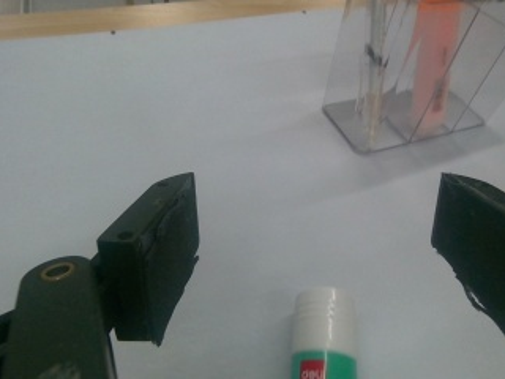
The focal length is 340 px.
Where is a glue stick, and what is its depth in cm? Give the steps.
Position in the image: (324, 335)
Endpoints: (292, 333), (355, 333)
Span in the image = 355 - 292 = 63 px
Real span ≈ 2.5 cm
Distance = focal length × real span / span in the image = 340 × 2.5 / 63 = 13.5 cm
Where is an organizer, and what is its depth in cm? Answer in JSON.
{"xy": [436, 71], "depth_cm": 20.1}
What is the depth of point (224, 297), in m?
0.16
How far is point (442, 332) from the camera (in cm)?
16.1
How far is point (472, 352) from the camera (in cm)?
15.6
